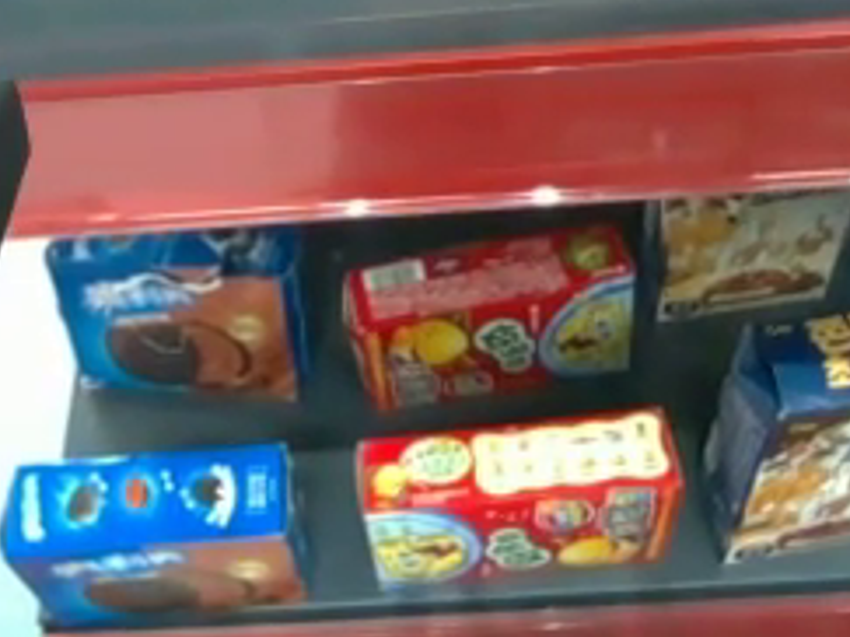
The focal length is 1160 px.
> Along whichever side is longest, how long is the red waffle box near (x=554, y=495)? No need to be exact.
Approximately 139 mm.
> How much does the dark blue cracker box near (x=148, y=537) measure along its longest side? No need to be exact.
About 129 mm.
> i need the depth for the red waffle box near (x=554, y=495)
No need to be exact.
Roughly 513 mm.
